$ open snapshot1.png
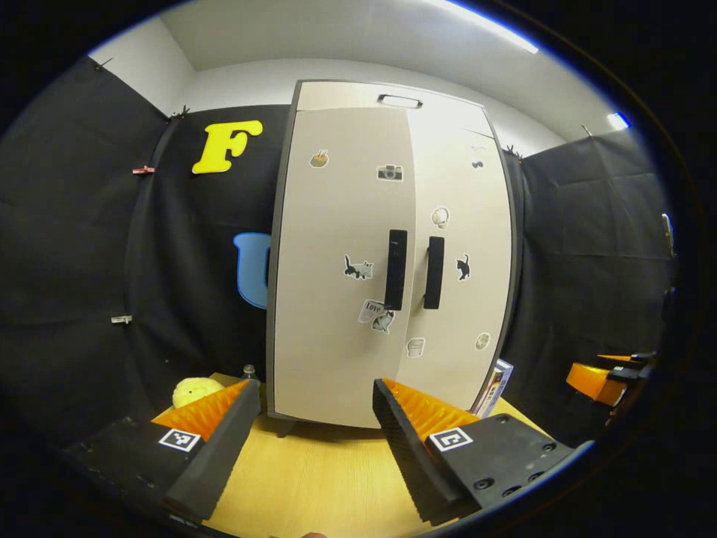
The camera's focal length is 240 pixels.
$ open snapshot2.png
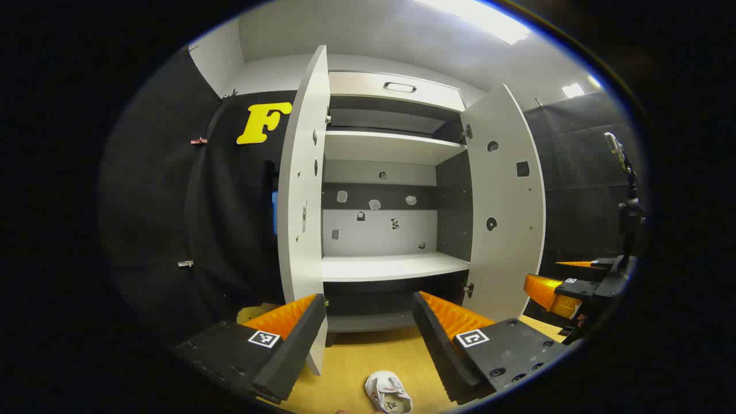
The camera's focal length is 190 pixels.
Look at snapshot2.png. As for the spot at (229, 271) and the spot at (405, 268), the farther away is the spot at (229, 271).
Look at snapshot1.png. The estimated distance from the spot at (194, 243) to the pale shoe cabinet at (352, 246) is 692 mm.
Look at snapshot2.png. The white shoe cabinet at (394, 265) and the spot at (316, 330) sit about 455 mm from each other.
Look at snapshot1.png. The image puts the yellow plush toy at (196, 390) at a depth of 453 mm.
